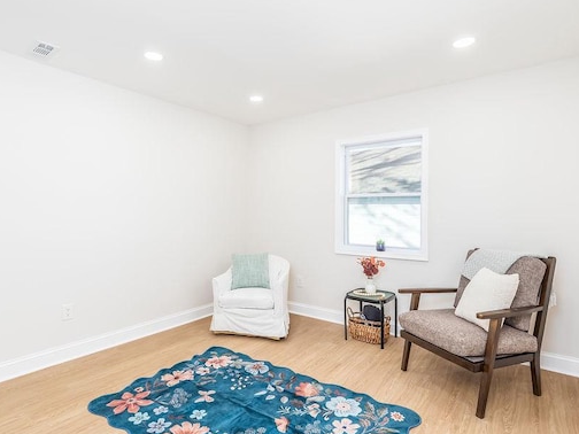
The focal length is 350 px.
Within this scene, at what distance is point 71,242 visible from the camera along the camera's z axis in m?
3.04

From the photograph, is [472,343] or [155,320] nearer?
[472,343]

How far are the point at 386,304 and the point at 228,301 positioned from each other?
1644mm

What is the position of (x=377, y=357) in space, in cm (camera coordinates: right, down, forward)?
(77, 125, 321)

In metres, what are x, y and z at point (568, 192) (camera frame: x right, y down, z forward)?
(2.19, -0.20, 2.91)

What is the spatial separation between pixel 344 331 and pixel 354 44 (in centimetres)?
280

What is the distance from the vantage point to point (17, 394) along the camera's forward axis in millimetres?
2425

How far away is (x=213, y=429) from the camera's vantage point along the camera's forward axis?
2089 mm

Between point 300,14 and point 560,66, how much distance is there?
221cm

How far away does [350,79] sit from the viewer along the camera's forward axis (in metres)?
3.28

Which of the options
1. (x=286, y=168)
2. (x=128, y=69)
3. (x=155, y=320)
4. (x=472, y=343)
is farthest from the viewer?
(x=286, y=168)

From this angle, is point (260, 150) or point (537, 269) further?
point (260, 150)

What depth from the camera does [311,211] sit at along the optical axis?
4351 millimetres

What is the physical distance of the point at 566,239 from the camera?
293 cm

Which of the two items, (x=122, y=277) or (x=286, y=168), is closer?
(x=122, y=277)

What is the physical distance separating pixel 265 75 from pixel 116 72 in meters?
1.31

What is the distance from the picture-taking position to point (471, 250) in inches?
124

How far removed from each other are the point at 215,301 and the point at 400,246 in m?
2.06

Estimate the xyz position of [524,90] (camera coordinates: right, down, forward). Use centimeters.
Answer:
(197, -107, 307)

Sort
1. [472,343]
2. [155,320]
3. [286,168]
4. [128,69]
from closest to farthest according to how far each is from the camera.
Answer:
[472,343] < [128,69] < [155,320] < [286,168]

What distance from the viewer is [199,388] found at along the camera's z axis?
8.35ft

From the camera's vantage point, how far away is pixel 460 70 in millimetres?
3112

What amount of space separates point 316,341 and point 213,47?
281cm
